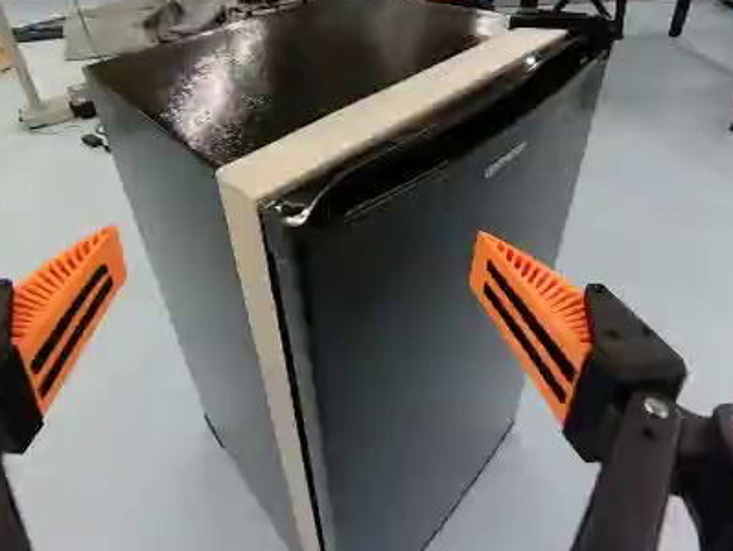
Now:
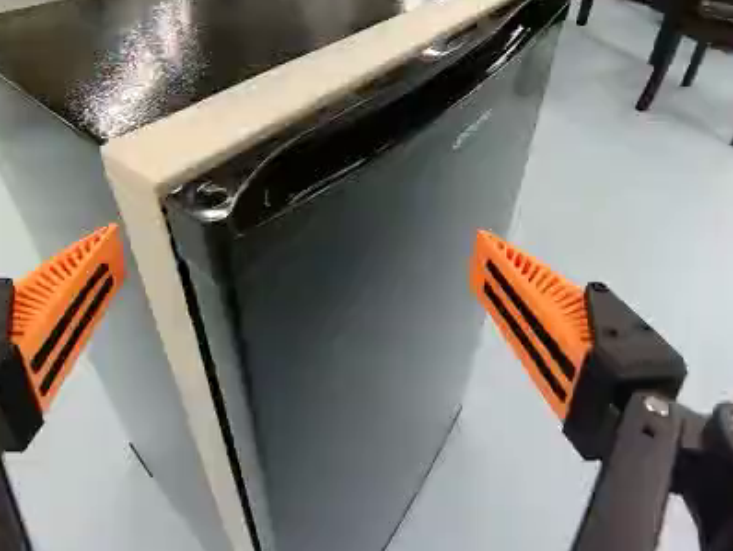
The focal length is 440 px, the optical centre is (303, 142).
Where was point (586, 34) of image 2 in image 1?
[679, 45]
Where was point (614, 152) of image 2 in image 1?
[700, 175]
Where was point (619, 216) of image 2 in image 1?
[700, 243]
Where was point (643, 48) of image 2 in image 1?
out of view
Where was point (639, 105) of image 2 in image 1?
out of view
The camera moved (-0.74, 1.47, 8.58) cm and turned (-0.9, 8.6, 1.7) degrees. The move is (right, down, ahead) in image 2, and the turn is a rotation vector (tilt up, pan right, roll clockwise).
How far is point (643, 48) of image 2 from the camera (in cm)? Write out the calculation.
Same point in image 1: out of view, so can't triangulate
Depth ~ 248.0 cm
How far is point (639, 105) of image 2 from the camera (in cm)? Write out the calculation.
Same point in image 1: out of view, so can't triangulate
Depth ~ 188.2 cm
